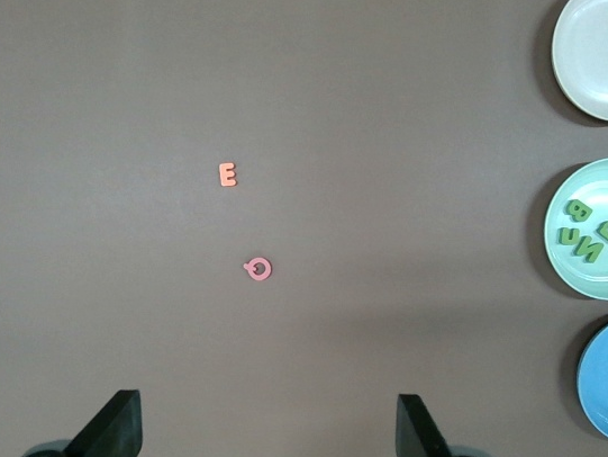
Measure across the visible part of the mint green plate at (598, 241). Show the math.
Real size ~ 19.2 cm
Endpoints: (598, 161), (598, 298)
Apparent size = 298 - 161 = 137 px
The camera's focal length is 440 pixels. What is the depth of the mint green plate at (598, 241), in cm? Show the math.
Depth = focal length * real size / apparent size = 440 * 19.2 / 137 = 61.7 cm
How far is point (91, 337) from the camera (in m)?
0.632
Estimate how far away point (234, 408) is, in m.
0.640
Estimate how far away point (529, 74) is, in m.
0.607
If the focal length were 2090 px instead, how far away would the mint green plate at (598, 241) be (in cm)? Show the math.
Depth = focal length * real size / apparent size = 2090 * 19.2 / 137 = 292.9 cm
